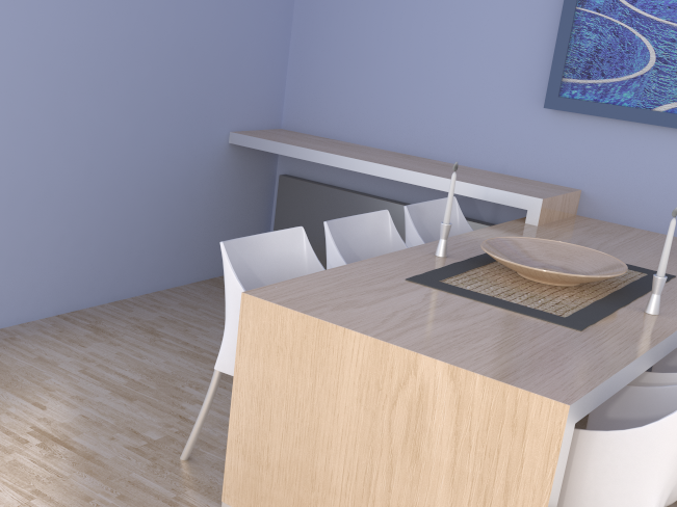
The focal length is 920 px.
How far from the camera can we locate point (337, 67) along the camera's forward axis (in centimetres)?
519

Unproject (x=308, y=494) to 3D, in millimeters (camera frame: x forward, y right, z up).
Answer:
(2658, -87, -701)

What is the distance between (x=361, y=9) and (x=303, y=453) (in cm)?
306

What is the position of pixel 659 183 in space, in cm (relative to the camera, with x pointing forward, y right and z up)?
(430, 144, 31)

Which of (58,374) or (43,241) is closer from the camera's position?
(58,374)

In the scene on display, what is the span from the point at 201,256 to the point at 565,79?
2.12 meters

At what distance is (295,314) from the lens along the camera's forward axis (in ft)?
8.50

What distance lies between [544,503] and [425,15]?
3178 mm

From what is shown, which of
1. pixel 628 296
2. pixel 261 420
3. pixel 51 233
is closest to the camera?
pixel 261 420

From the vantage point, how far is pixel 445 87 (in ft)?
15.9

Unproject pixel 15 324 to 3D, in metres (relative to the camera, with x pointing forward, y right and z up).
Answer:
(4.16, -1.50, -0.33)

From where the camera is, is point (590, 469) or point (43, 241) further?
point (43, 241)

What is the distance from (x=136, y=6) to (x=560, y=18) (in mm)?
1980

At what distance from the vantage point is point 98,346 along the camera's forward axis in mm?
4038

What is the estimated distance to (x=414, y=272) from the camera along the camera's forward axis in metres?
3.15

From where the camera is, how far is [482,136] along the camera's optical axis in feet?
15.6

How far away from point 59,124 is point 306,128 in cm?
165

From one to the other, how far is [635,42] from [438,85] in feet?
3.34

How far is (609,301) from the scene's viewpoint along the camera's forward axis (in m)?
3.08

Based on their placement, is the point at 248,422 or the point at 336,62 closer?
the point at 248,422

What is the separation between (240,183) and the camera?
5275mm

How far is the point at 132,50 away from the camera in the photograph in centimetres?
437

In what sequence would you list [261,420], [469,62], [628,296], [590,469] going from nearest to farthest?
[590,469] → [261,420] → [628,296] → [469,62]
